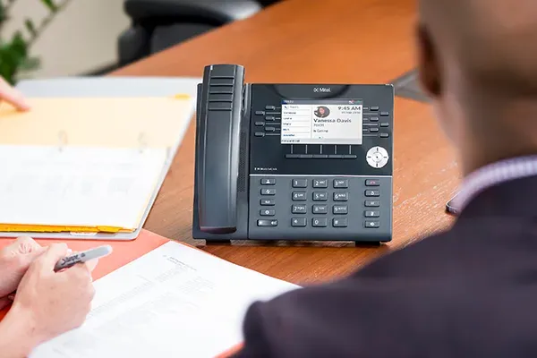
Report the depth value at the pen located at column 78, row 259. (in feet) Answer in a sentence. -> The estimated depth of the pen located at column 78, row 259 from the camera is 4.3 feet.
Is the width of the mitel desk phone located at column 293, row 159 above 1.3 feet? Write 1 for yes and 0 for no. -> 0
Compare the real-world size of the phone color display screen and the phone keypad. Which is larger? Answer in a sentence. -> In actual size, the bigger of the phone keypad and the phone color display screen is the phone keypad.
